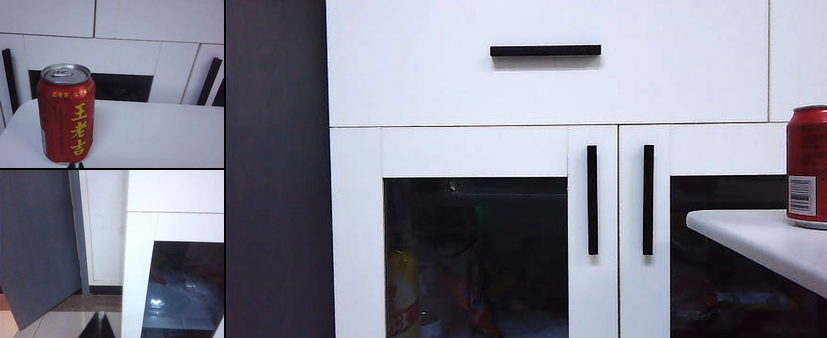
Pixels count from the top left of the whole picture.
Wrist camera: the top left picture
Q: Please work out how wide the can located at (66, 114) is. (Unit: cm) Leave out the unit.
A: 6
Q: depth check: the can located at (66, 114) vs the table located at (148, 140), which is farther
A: table
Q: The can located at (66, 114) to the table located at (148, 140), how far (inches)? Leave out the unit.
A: 6
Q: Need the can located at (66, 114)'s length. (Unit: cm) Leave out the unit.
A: 12
